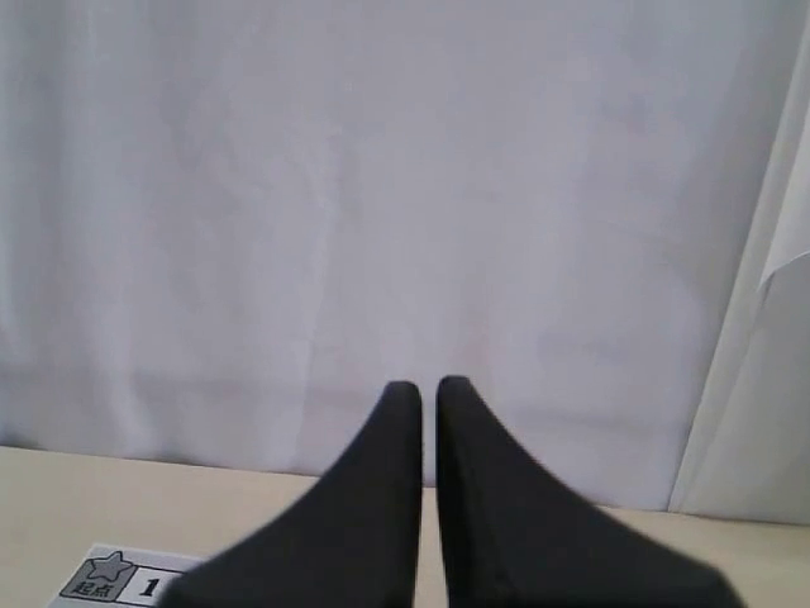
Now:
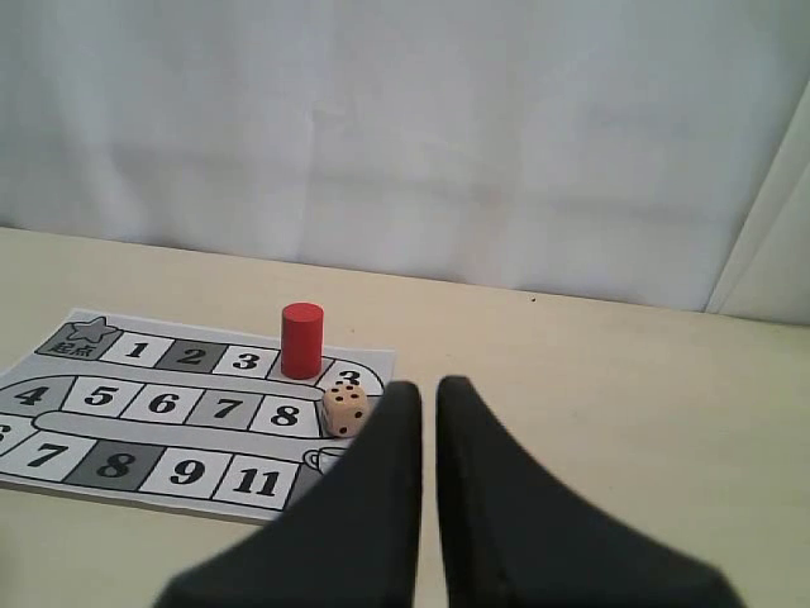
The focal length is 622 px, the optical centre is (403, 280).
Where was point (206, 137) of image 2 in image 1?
[216, 367]
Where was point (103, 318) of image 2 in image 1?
[119, 553]
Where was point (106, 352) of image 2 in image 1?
[122, 592]
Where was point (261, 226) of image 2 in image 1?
[261, 441]
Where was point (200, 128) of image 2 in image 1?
[211, 361]
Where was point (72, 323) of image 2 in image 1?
[92, 560]
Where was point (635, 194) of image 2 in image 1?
[592, 408]
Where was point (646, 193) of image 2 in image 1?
[601, 407]
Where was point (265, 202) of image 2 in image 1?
[265, 420]
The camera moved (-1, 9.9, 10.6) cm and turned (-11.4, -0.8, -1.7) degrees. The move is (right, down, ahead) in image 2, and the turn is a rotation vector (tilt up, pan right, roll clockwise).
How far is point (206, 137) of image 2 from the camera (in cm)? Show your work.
In image 1: (216, 367)
Lens distortion: small
With the camera's turn undone = (216, 367) rotated by (11.4, 0.8, 1.7) degrees = (226, 237)
Parallax in y = 237 − 137 = 100 px
Pixels from centre = 237 − 280 = -43 px
Depth = (focal length × move down − pixels from centre × move ahead) / parallax = (622 × 9.9 − (-43) × 10.6) / 100 = (6157.8 − (-455.8)) / 100 = 6613.6 / 100 = 66.1 cm
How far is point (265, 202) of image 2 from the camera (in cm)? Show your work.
In image 1: (265, 420)
Lens distortion: small
With the camera's turn undone = (265, 420) rotated by (11.4, 0.8, 1.7) degrees = (275, 290)
Parallax in y = 290 − 202 = 88 px
Pixels from centre = 290 − 280 = 10 px
Depth = (focal length × move down − pixels from centre × move ahead) / parallax = (622 × 9.9 − 10 × 10.6) / 88 = (6157.8 − 106) / 88 = 6051.8 / 88 = 68.8 cm
